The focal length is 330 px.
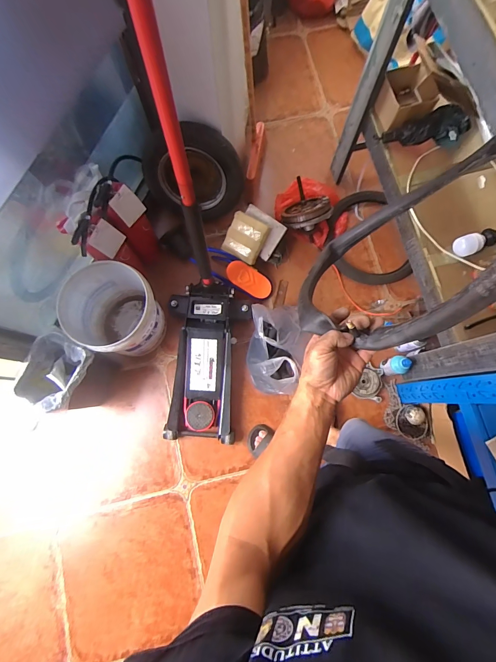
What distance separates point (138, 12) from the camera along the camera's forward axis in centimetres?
45.7

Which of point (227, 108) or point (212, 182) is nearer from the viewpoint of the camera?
point (227, 108)

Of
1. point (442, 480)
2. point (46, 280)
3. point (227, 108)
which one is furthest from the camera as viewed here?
point (46, 280)

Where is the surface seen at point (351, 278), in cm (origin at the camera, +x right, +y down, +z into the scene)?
(44.1, -22.2, 139.5)

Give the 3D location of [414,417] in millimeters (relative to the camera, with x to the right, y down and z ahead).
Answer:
(617, 320, 1219)

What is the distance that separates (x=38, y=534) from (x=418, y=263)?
1568 millimetres

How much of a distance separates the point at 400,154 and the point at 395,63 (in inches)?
25.90

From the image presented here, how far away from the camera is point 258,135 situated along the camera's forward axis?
135.4 centimetres

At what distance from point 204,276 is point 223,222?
0.356 meters

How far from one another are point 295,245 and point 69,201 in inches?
33.99

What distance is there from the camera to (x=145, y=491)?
3.992ft

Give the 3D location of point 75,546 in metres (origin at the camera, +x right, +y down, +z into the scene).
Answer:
(-0.600, 0.749, 1.143)

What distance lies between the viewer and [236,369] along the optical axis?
132.3 centimetres

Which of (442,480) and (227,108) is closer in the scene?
(442,480)

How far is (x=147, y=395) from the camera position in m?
1.347

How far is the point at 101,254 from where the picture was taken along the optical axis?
1114 millimetres

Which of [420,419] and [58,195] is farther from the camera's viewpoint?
[420,419]

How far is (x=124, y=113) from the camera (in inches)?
46.57

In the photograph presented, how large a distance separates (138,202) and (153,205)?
0.898 ft

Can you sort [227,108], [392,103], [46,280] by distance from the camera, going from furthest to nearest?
1. [46,280]
2. [227,108]
3. [392,103]

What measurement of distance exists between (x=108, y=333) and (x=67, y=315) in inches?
9.90

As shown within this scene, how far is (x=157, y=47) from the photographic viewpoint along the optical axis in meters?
0.502

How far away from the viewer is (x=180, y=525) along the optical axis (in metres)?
1.185
